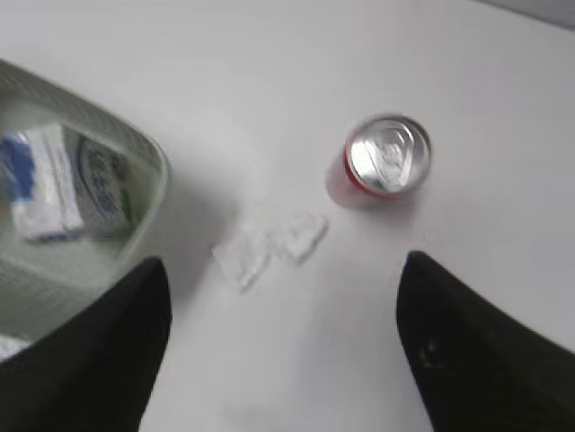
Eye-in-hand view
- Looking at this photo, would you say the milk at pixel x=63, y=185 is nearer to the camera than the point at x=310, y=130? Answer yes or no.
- yes
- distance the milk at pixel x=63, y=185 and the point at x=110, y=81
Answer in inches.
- about 6.0 in
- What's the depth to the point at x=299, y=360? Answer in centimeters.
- about 39.9 cm
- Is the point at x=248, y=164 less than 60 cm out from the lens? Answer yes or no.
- yes
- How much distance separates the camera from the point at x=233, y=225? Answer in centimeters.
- about 40.7 cm
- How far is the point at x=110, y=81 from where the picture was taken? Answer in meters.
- about 0.416 m
